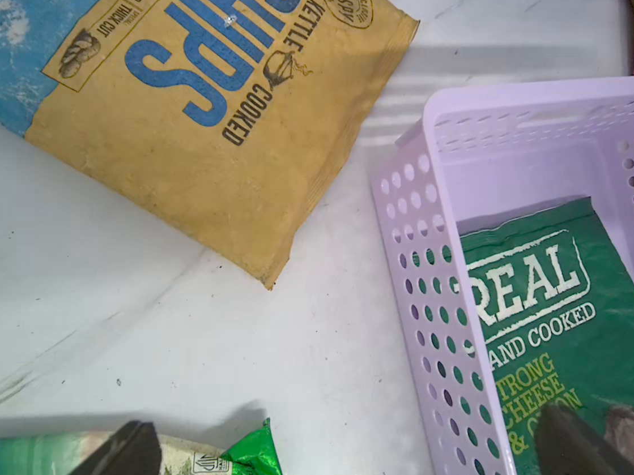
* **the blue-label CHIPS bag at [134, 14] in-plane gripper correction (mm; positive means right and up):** -99, 87
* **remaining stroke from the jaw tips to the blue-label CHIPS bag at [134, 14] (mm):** 160
